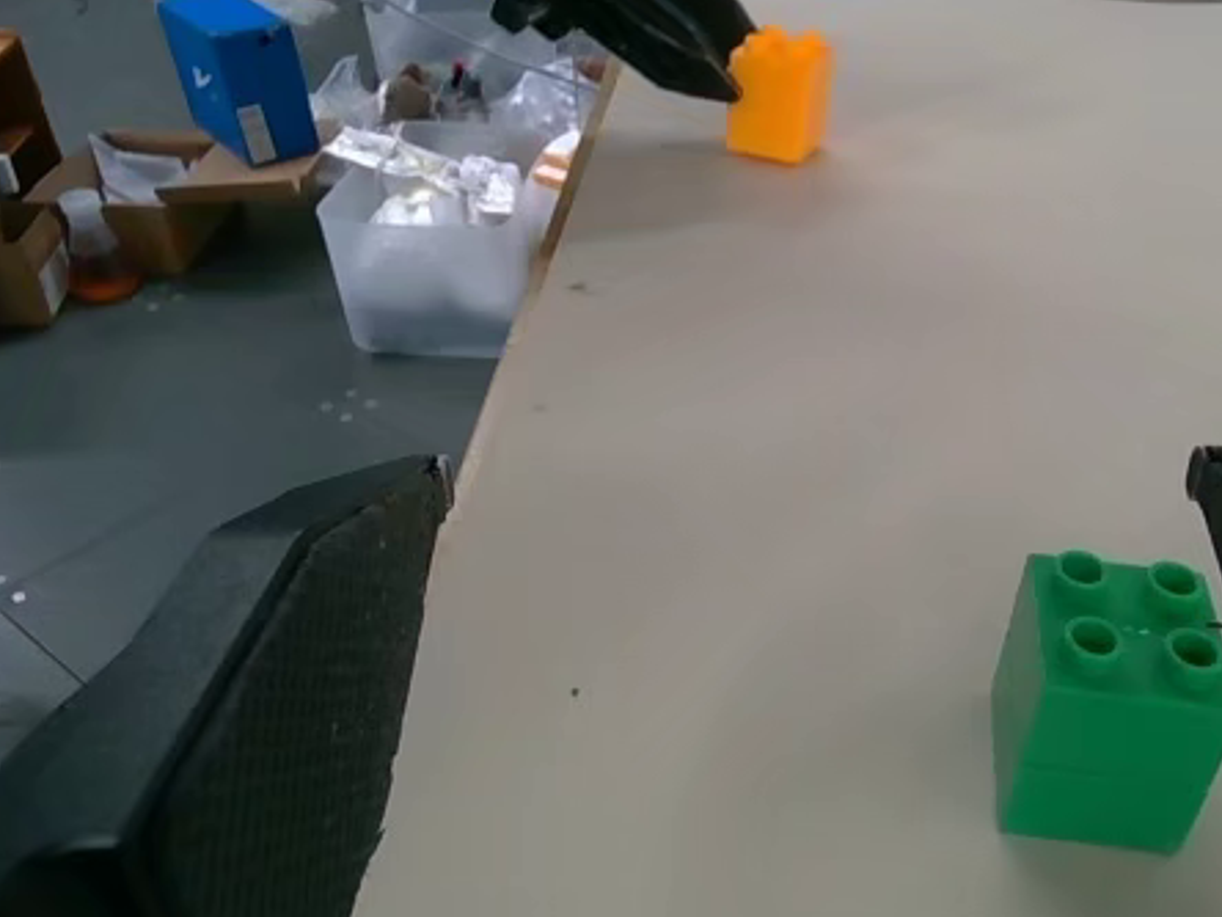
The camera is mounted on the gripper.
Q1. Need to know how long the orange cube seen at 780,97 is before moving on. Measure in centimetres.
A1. 5.0

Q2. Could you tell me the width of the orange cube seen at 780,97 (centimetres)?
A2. 3.5

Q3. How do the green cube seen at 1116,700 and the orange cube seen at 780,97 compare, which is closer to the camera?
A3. green cube

